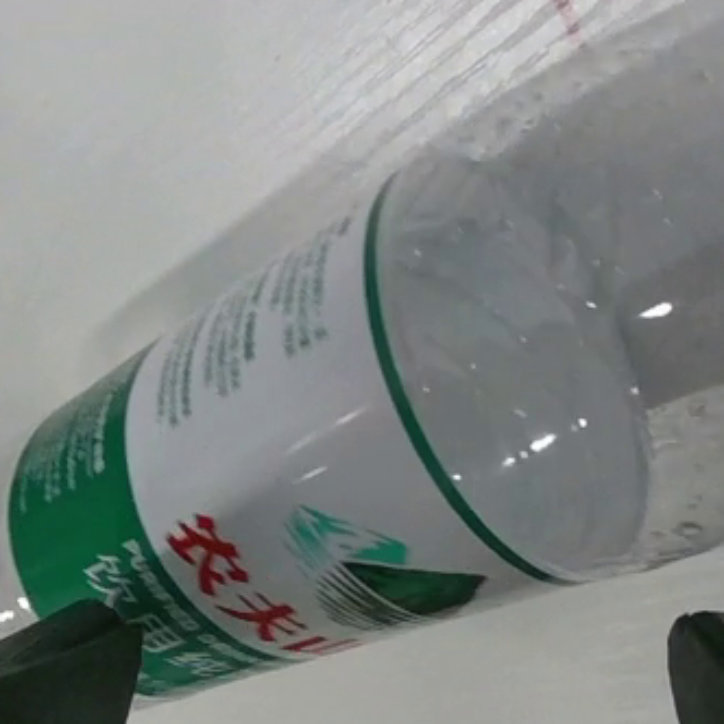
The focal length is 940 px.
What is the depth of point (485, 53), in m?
0.15
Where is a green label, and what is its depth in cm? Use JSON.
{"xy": [86, 559], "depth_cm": 14.1}
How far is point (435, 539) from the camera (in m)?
0.12
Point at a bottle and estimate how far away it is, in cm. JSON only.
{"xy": [696, 282], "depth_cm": 13.2}
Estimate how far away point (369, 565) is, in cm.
12.0
